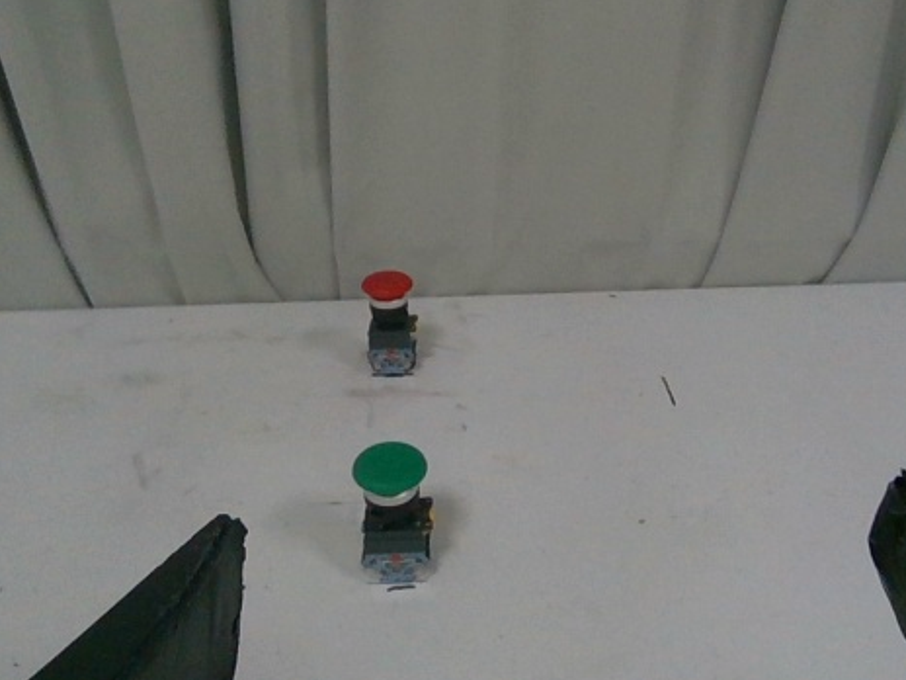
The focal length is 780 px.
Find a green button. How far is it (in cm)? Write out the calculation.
Pixel: (391, 469)
Opposite edges: (354, 468), (426, 468)
Size in the image = 426 − 354 = 72 px
Actual size ≈ 3.7 cm
Depth = focal length × actual size / size in the image = 780 × 3.7 / 72 = 40.1 cm
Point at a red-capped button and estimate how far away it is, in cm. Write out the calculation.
Pixel: (385, 286)
Opposite edges: (362, 286), (411, 286)
Size in the image = 411 − 362 = 49 px
Actual size ≈ 3.6 cm
Depth = focal length × actual size / size in the image = 780 × 3.6 / 49 = 57.3 cm
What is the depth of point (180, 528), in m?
0.47
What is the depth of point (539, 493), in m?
0.49
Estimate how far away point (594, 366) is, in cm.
61.6
